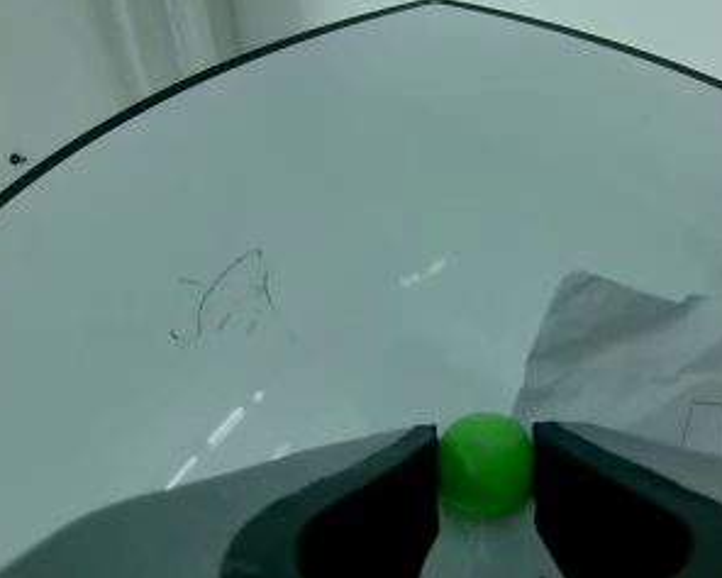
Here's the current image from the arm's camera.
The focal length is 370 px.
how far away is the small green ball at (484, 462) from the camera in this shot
9.4 cm

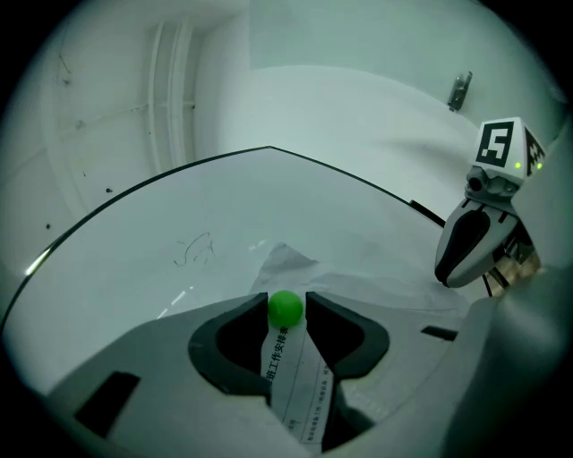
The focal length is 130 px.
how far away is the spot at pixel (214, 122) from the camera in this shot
120.0 cm

